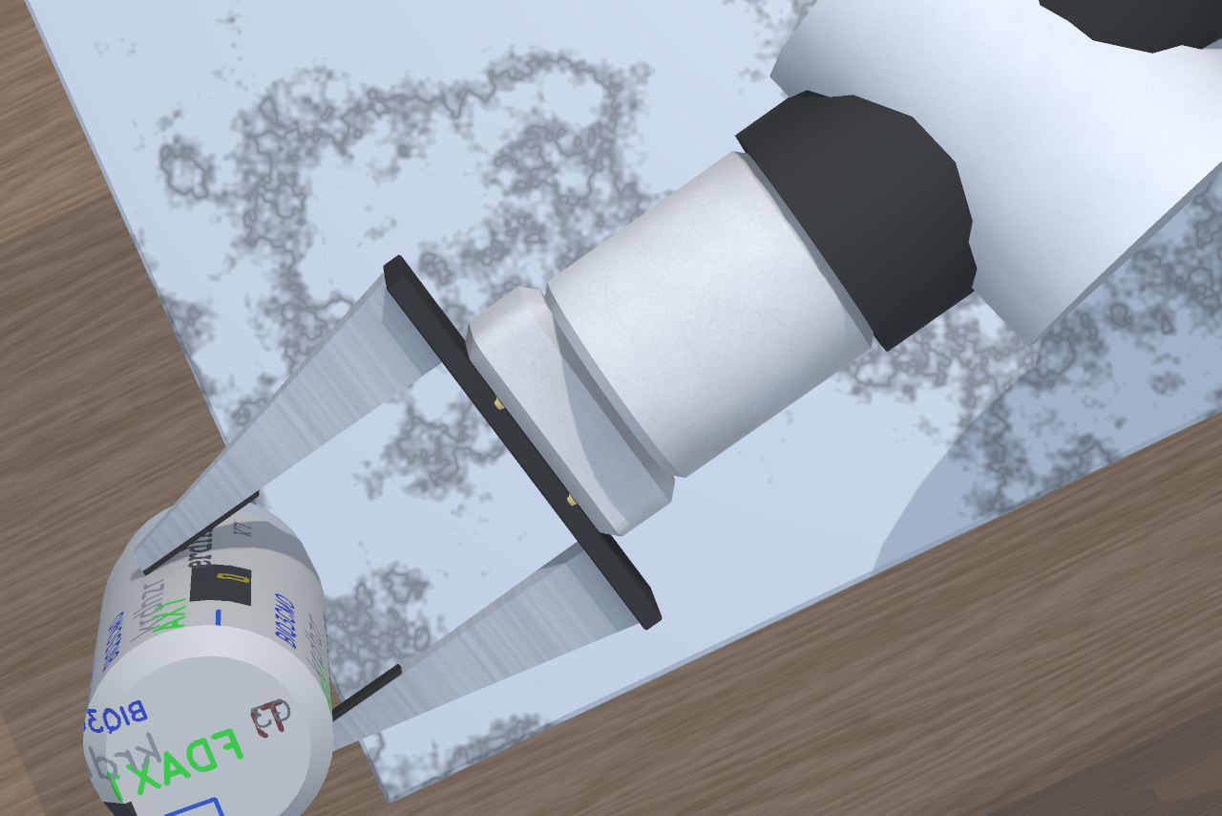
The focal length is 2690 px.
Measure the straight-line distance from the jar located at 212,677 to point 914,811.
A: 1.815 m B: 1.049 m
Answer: B
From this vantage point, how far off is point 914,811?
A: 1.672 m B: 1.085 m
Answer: A
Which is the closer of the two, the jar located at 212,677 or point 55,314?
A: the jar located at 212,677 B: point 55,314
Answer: A
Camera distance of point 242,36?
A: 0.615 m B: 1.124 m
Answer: B
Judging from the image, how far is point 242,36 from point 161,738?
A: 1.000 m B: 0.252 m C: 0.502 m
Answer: C
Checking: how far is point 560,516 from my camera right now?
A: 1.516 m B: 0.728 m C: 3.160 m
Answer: B
